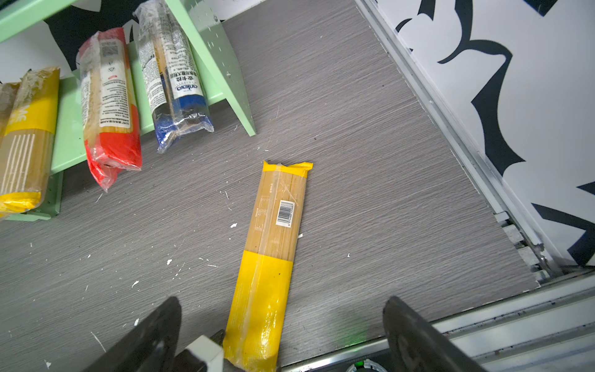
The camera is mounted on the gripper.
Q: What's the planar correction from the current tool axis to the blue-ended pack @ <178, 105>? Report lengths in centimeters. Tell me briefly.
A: You'd move 13 cm to the left and 5 cm up.
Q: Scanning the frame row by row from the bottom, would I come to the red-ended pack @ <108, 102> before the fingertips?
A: No.
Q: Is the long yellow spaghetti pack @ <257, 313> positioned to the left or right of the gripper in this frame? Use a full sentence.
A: Compared with the jaws, the long yellow spaghetti pack @ <257, 313> is off to the left.
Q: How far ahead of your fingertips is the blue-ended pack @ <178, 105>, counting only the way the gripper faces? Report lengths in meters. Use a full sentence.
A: Depth-wise, along the approach, the blue-ended pack @ <178, 105> lies in front of the fingers by 0.23 m.
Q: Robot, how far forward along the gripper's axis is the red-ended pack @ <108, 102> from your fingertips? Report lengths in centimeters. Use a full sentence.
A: The fingertips would come level with the red-ended pack @ <108, 102> after a forward move of 26 cm.
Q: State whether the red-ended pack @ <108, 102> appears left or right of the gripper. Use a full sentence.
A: The side of the gripper that the red-ended pack @ <108, 102> is on is the left.
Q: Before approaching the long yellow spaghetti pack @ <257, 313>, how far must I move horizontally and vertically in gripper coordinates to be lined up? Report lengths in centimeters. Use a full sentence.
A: It's 4 cm to the left and 20 cm down in the gripper's frame.
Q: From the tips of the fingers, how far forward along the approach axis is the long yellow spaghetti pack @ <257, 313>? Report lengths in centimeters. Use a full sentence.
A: The approach depth from the fingertips to the long yellow spaghetti pack @ <257, 313> is about 13 cm.
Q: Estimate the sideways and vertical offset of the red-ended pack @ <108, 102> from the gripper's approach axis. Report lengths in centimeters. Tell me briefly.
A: It's 25 cm to the left and 6 cm up.
